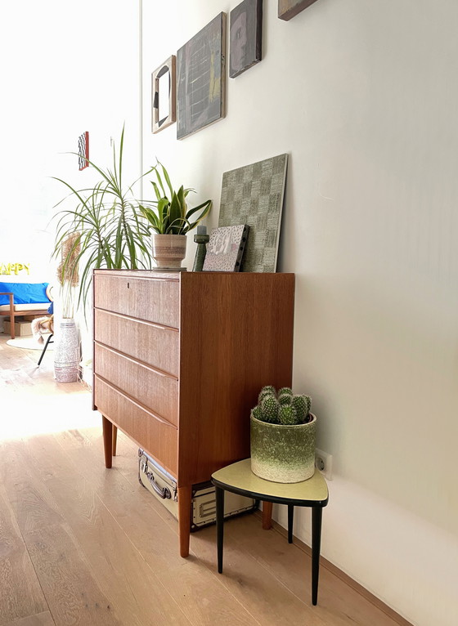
(1) Any idea how wide the green speckled cactus pot at (x=283, y=450) is?
Solution: approx. 0.17 m
(2) The vintage suitcase at (x=199, y=494) — depth?
Solution: approx. 2.05 m
(3) What's your best estimate of how long the green wooden candlestick at (x=200, y=248) is?
Solution: approx. 0.15 m
(4) Work out how far the green wooden candlestick at (x=200, y=248) is from the camera's viewpoint.
Solution: approx. 2.30 m
